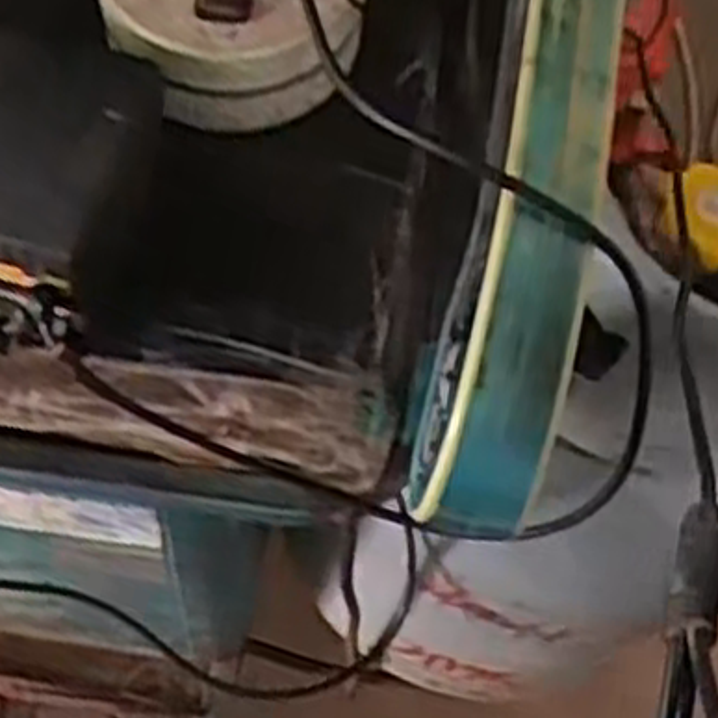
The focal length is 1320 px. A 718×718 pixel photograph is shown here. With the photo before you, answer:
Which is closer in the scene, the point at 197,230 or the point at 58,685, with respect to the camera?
the point at 197,230

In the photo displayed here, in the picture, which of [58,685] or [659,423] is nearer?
[659,423]

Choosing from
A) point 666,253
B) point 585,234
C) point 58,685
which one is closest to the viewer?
point 585,234

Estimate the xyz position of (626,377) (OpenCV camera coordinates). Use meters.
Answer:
(0.126, 0.009, 0.636)

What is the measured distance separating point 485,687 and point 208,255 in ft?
1.14

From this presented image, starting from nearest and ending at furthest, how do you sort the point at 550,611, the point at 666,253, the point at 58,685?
the point at 666,253 → the point at 550,611 → the point at 58,685

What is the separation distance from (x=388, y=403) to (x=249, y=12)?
192 mm

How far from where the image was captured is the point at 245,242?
0.70 m

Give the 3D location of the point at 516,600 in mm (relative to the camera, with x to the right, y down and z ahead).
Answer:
(89, 137, 746)

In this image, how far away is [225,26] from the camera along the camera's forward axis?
62.3 cm

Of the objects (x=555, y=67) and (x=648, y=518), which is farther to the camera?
(x=648, y=518)

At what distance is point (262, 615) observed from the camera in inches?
35.51

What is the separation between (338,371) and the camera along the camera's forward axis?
0.61 m

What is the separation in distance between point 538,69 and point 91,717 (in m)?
0.56

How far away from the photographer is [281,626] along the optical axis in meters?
0.91

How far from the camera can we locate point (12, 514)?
2.260 ft

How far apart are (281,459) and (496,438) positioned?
137 mm

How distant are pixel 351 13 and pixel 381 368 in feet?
0.53

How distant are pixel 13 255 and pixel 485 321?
21.1cm

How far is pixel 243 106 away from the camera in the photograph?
0.64 meters

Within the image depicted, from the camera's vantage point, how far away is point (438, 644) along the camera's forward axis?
0.81 metres

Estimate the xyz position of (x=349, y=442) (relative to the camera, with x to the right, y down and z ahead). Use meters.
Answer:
(-0.004, 0.038, 0.604)

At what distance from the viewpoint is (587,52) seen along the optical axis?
0.52m
